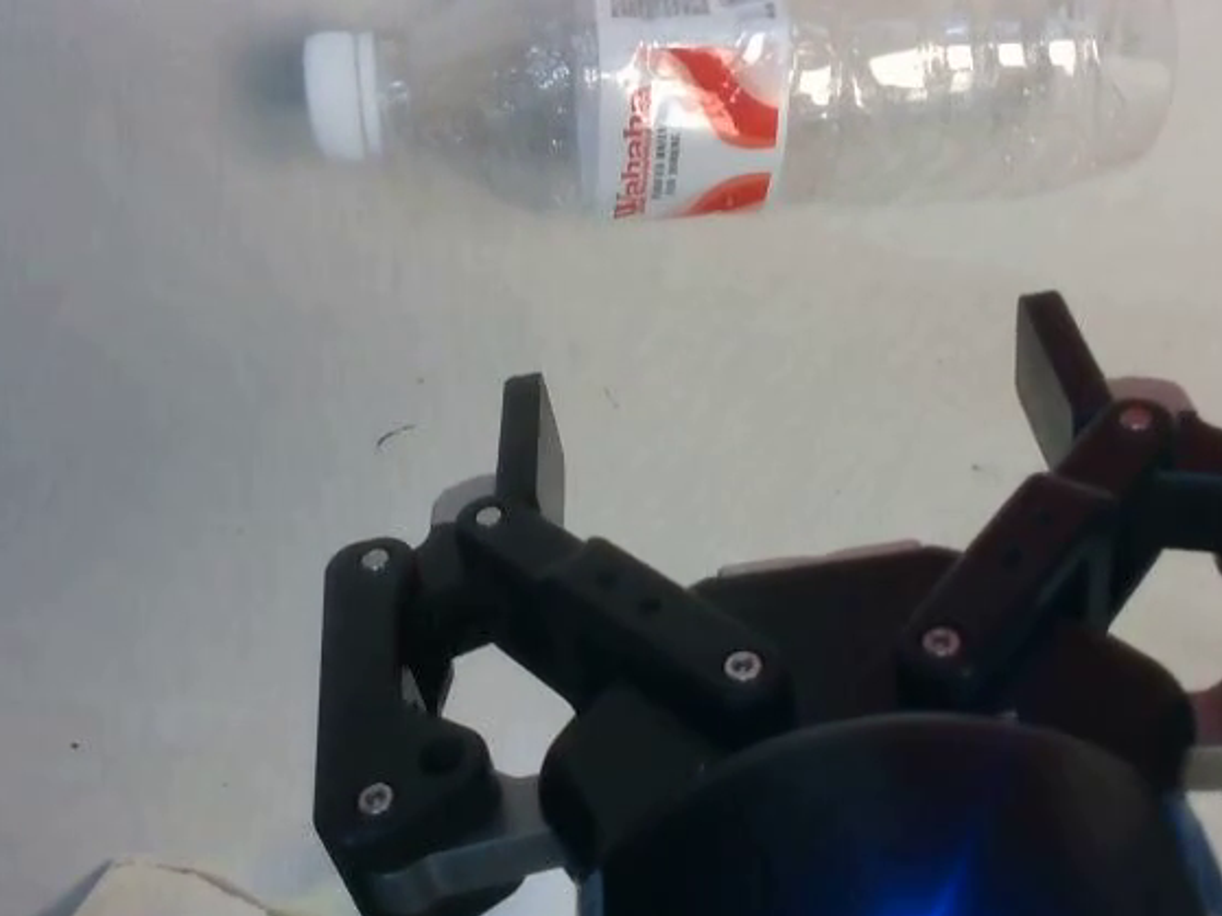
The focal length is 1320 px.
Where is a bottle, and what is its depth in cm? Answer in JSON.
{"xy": [770, 99], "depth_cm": 33.6}
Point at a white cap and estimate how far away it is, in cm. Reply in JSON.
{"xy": [346, 92], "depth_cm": 33.9}
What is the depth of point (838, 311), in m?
0.462
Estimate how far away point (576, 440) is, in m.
0.485
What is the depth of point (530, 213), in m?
0.419
